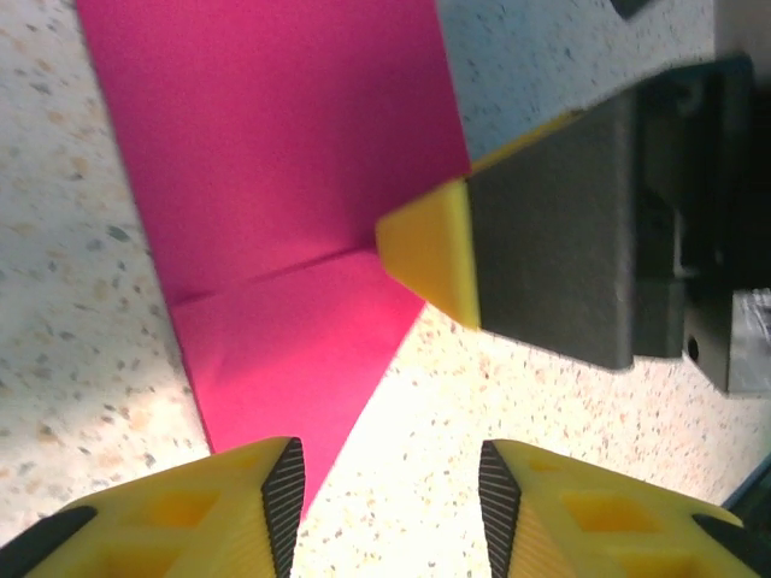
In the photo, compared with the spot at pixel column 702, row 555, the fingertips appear higher.
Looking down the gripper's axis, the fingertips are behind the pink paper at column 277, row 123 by 0.074 meters.
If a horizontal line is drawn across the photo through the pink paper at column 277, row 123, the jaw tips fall below it.
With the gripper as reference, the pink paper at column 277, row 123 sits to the left.
